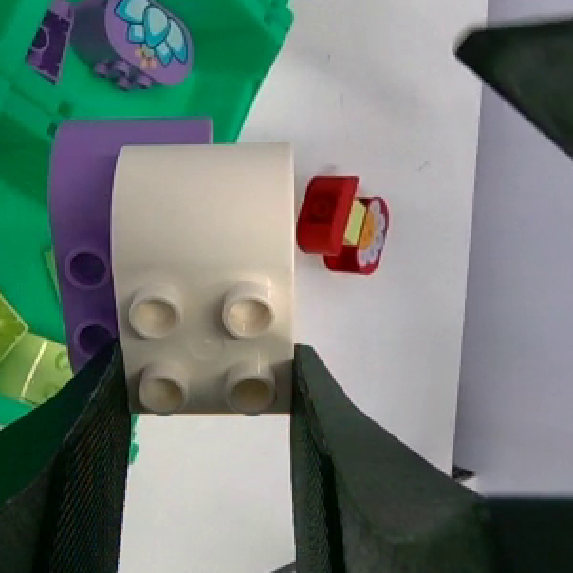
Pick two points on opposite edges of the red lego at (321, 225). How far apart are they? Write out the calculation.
Real size: about 5.8 cm
Edges: (315, 252), (334, 177)
Size in pixels = sqrt((334 - 315)^2 + (252 - 177)^2) = 77 px
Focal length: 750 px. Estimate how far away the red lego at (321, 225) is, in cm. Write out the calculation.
Depth = focal length * real size / size in pixels = 750 * 5.8 / 77 = 56.5 cm
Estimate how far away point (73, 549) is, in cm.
9.2
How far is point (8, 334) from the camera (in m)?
0.352
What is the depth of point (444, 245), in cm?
75.0
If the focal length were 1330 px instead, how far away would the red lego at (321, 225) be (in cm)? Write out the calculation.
Depth = focal length * real size / size in pixels = 1330 * 5.8 / 77 = 100.2 cm
